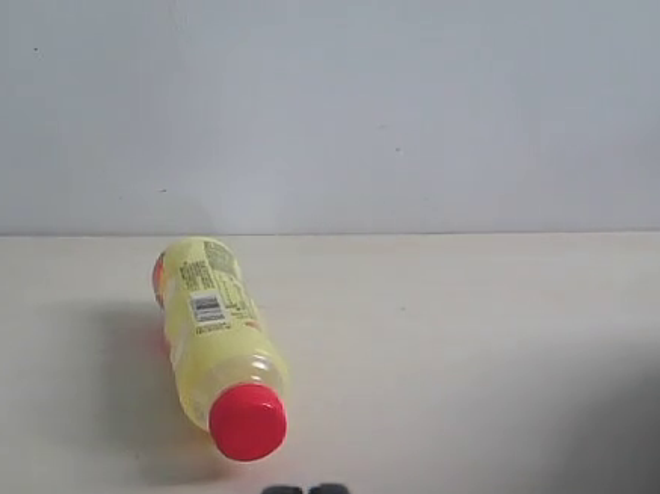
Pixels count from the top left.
Please work out how wide the yellow bottle located at (209, 325) is. Answer in centimeters. 5.8 cm
Estimate the distance that separates the red cap located at (249, 422) and the yellow bottle located at (209, 325). Answer in centimeters. 7.4 cm
